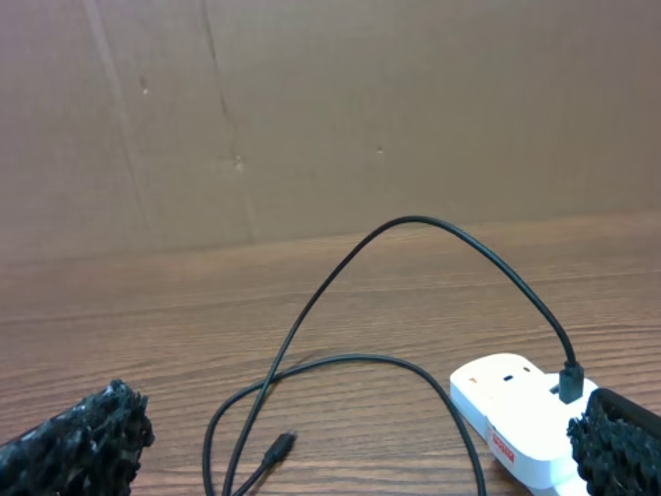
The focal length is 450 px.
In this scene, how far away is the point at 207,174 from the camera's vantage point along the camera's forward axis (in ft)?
2.066

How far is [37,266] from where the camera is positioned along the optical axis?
695mm

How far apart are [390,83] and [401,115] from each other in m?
0.042

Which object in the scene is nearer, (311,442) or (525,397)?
(525,397)

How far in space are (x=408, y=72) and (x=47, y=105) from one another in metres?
0.471

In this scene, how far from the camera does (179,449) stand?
1.086ft

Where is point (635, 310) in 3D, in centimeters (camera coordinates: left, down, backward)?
(-28.6, 5.9, -39.4)

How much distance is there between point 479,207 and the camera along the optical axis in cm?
61.3

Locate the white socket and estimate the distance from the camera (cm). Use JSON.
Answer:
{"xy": [517, 401], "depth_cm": 25.5}

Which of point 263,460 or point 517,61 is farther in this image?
point 517,61

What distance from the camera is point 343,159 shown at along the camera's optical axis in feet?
1.979

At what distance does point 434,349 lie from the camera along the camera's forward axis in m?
0.387

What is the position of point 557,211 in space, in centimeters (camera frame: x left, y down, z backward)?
(-32.1, -5.2, -60.6)

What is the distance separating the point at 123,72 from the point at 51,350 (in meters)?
0.345

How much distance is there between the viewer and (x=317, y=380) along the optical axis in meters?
0.374

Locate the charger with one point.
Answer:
[335,274]

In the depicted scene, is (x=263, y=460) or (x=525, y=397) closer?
(x=525, y=397)

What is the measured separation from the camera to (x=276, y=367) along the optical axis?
0.387 m

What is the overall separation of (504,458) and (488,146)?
43.4 cm
